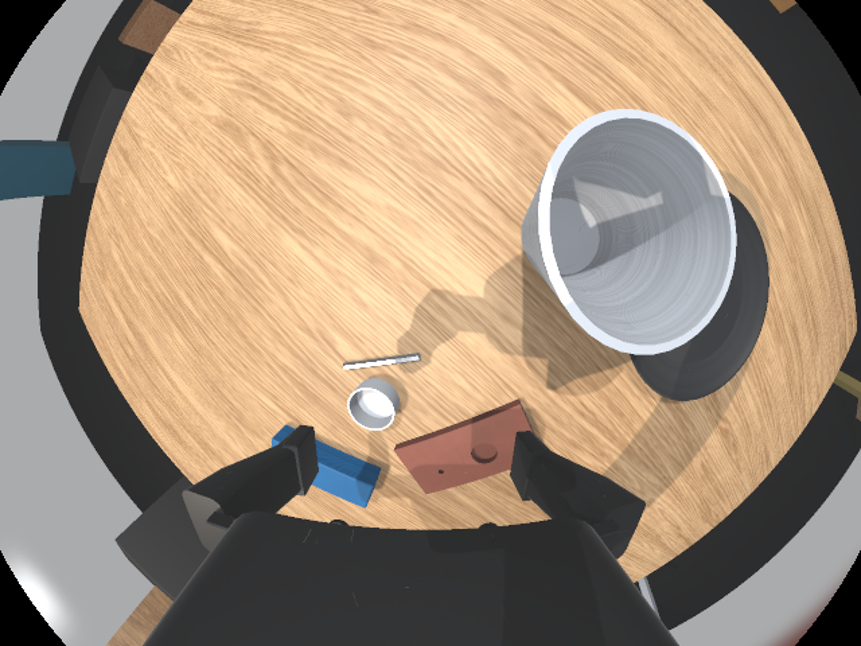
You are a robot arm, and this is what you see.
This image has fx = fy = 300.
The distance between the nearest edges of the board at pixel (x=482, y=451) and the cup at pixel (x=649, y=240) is 3.2 inches.
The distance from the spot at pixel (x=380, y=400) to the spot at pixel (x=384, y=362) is 1.2 inches.
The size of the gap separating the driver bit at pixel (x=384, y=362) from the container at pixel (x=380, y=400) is 0.4 inches.
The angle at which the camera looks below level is 73°.
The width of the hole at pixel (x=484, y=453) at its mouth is 0.8 inches.
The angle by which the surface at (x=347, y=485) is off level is 2°.
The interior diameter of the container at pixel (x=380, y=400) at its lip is 1.2 inches.
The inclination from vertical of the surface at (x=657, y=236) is 6°.
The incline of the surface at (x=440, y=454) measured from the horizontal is 0°.
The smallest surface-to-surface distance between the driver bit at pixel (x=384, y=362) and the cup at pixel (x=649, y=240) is 3.5 inches.
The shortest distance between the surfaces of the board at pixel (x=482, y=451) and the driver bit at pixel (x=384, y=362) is 2.1 inches.
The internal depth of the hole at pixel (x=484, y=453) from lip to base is 0.2 inches.
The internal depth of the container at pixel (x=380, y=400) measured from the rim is 0.5 inches.
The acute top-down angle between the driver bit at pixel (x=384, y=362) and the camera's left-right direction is 12°.
